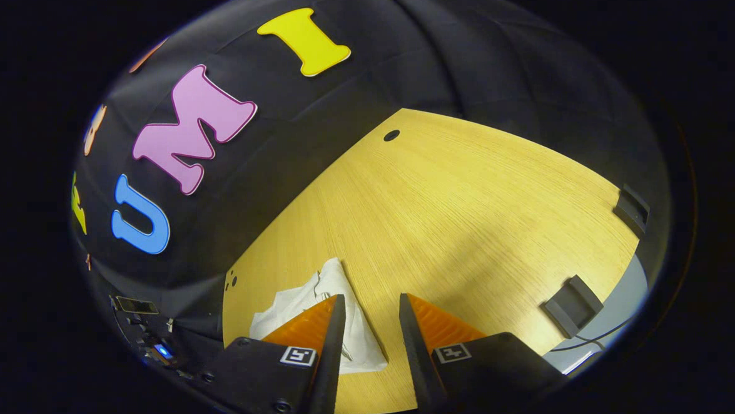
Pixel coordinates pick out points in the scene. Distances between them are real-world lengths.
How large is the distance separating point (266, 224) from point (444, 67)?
887 mm

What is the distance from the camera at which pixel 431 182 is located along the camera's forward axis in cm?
35.2

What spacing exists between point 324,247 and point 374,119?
49.3 centimetres

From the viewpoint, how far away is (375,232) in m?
0.350

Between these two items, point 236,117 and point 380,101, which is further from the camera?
point 380,101

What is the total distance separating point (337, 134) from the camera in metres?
0.589

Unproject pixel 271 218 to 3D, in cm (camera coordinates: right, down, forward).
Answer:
(-34.2, 4.4, 65.8)

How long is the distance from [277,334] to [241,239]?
0.696 m

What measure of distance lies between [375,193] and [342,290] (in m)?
0.242

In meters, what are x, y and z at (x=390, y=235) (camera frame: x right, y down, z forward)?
(0.038, 0.053, 0.323)

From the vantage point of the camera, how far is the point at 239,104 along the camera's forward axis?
36.5 centimetres

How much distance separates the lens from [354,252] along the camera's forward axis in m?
0.349

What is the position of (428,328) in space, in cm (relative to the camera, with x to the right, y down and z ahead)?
(3.4, 7.5, 8.7)

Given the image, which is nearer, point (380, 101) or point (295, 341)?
point (295, 341)

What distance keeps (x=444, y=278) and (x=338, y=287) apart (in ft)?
0.511

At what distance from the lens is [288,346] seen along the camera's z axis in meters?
0.064

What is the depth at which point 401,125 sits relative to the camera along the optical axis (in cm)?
55.3

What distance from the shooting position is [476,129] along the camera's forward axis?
35.9cm

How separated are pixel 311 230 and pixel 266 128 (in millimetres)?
339

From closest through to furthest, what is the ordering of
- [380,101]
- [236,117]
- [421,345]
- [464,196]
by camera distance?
[421,345] < [464,196] < [236,117] < [380,101]

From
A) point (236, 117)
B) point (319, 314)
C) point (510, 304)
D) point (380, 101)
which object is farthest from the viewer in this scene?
point (380, 101)

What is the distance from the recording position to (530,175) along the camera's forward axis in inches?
9.26
